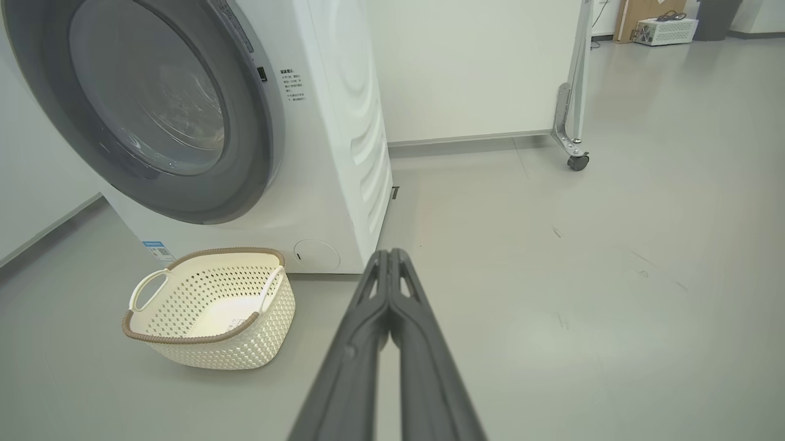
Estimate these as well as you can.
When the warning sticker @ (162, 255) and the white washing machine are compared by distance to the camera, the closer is the white washing machine.
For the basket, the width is 31 centimeters.
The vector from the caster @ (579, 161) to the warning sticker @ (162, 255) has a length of 124 centimeters.
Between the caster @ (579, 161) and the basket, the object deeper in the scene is the caster.
